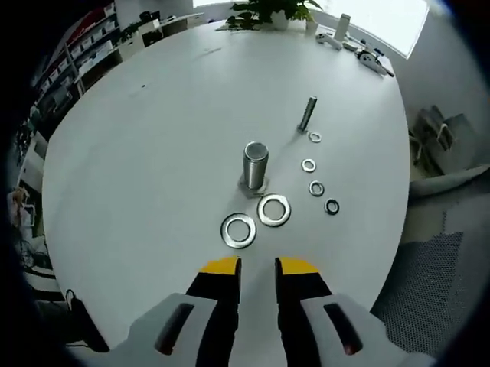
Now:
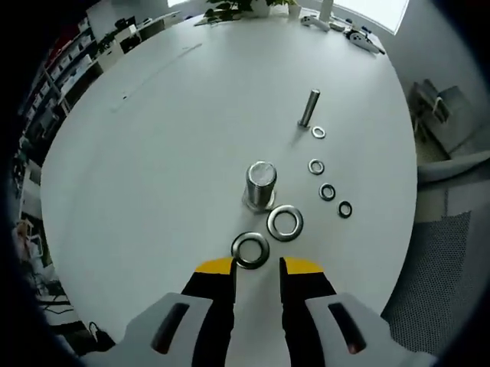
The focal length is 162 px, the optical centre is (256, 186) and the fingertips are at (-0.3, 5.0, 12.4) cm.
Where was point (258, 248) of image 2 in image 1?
[246, 229]
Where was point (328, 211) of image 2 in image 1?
[316, 206]
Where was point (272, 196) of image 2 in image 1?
[265, 183]
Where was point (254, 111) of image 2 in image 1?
[259, 112]
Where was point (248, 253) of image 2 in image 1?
[236, 233]
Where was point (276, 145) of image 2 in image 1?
[274, 143]
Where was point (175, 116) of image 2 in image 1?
[187, 109]
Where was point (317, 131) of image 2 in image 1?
[314, 136]
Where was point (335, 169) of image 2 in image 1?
[327, 170]
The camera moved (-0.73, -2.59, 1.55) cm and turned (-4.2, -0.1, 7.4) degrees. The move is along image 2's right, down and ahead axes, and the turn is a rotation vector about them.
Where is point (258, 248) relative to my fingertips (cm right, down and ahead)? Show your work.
In image 1: (246, 229)
Lens distortion: small
With the camera's turn undone = (246, 229) rotated by (4.2, 0.1, -7.4) degrees = (251, 217)
Parallax in y = 217 - 248 = -31 px
Pixels from centre = 217 - 186 = 31 px
Depth = (focal length * move down - pixels from centre * move ahead) / parallax = (162 * (-2.59) - 31 * 1.55) / (-31) = (-419.58 - 48.05) / (-31) = -467.63 / (-31) = 15.1 cm
Right of the camera ≈ 0.2 cm
Down from the camera ≈ 6.1 cm
From the fingertips = (right, down, depth) - fingertips = (0.2, 6.1, 15.1) - (-0.3, 5.0, 12.4) = (0.5, 1.1, 2.7) cm
Between the fingers? no
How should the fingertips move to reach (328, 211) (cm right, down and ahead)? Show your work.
In image 1: (316, 206)
Lens distortion: small
With the camera's turn undone = (316, 206) rotated by (4.2, 0.1, -7.4) degrees = (317, 186)
Parallax in y = 186 - 211 = -25 px
Pixels from centre = 186 - 186 = 0 px
Depth = (focal length * move down - pixels from centre * move ahead) / parallax = (162 * (-2.59) - 0 * 1.55) / (-25) = (-419.58 - 0) / (-25) = -419.58 / (-25) = 16.8 cm
Right of the camera ≈ 8.1 cm
Down from the camera ≈ 2.8 cm
From the fingertips = (right, down, depth) - fingertips = (8.1, 2.8, 16.8) - (-0.3, 5.0, 12.4) = (8.4, -2.2, 4.4) cm
Between the fingers? no
